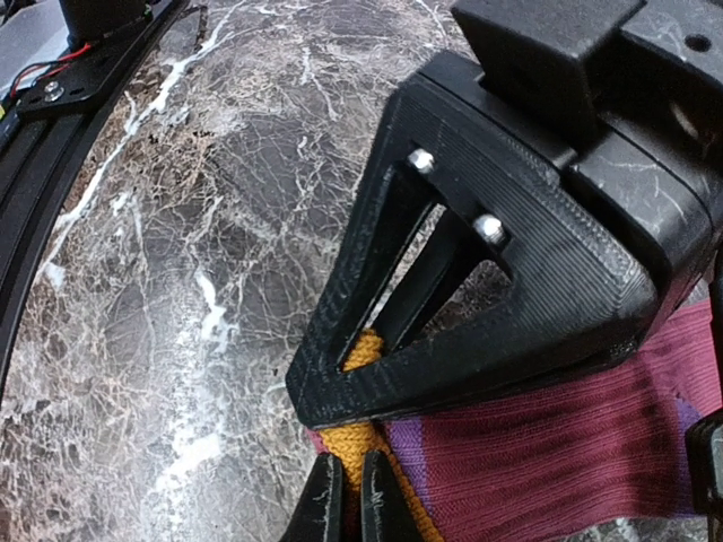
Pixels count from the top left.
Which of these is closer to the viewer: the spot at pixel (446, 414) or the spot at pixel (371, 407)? The spot at pixel (371, 407).
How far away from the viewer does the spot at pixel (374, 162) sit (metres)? 0.079 meters.
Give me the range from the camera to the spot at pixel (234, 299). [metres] 0.126 meters.
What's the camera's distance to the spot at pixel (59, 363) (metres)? 0.107 meters.
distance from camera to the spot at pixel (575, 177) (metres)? 0.047 meters.
